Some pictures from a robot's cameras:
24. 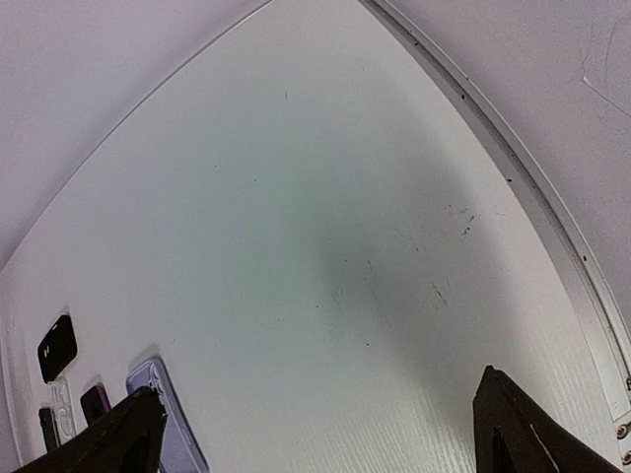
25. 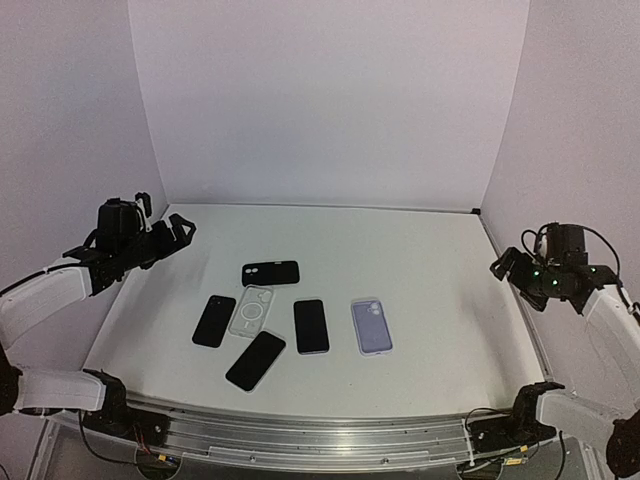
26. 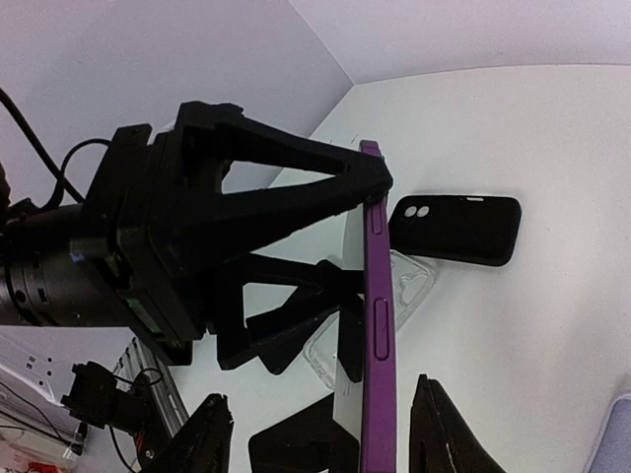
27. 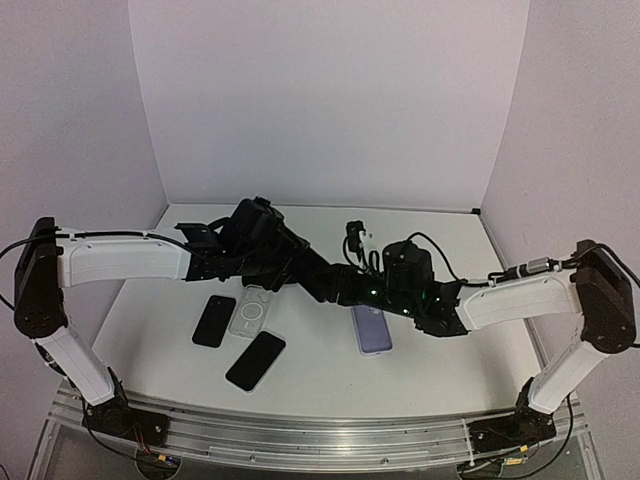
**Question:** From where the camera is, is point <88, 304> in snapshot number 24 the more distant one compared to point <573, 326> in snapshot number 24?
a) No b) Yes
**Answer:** b)

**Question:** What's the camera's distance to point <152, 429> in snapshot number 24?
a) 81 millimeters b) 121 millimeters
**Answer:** a)

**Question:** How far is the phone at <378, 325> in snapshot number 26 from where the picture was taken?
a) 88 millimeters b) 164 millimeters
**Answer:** a)

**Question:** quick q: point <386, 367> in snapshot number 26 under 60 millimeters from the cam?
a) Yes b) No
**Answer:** b)

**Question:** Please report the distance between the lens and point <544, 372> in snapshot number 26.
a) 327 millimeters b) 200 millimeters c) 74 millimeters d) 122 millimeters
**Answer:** b)

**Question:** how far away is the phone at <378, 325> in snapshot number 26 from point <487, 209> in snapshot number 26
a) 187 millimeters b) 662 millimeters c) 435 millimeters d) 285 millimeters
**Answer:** d)

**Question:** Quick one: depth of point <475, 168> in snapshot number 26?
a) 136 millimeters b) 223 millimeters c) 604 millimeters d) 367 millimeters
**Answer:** d)

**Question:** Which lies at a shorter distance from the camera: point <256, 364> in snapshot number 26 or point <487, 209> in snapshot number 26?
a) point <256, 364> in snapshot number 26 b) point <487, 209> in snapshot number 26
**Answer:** b)

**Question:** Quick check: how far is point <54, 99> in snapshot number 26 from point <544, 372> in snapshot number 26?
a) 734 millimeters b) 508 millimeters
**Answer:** a)

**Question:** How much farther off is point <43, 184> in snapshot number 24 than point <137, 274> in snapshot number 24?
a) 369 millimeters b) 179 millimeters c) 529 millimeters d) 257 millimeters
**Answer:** b)

